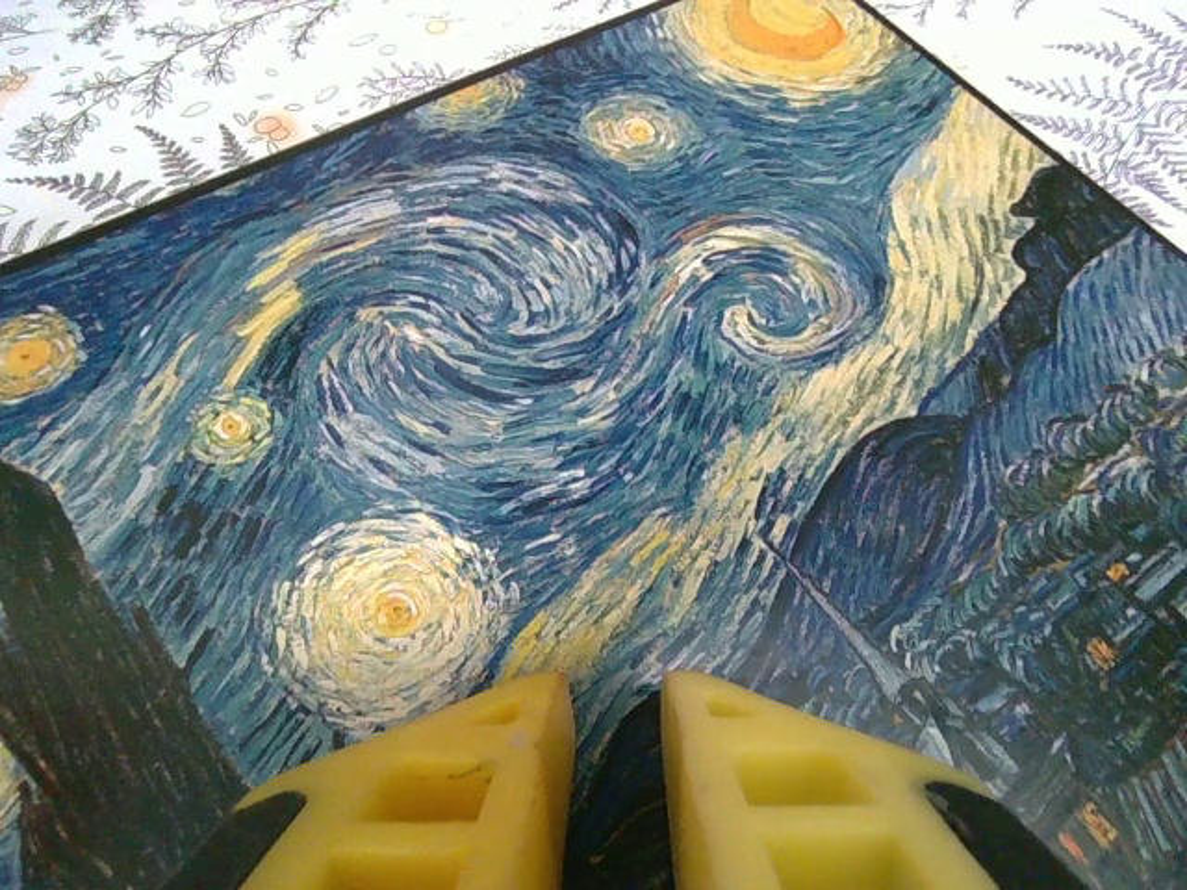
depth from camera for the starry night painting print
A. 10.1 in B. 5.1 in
B

